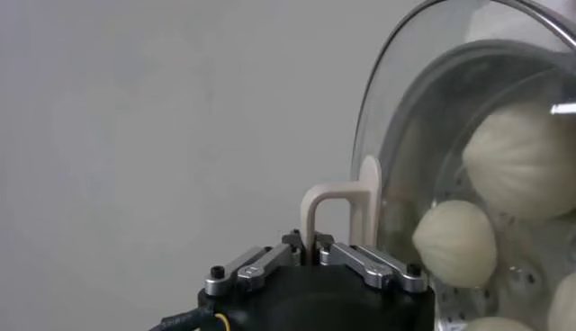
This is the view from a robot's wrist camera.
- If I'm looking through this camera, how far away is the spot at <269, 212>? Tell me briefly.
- The z-distance from the camera to the spot at <269, 212> is 0.534 m.
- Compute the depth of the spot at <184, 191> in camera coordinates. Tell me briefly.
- Looking through the camera, the spot at <184, 191> is about 0.530 m away.
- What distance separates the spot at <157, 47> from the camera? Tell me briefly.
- The camera is separated from the spot at <157, 47> by 0.507 m.
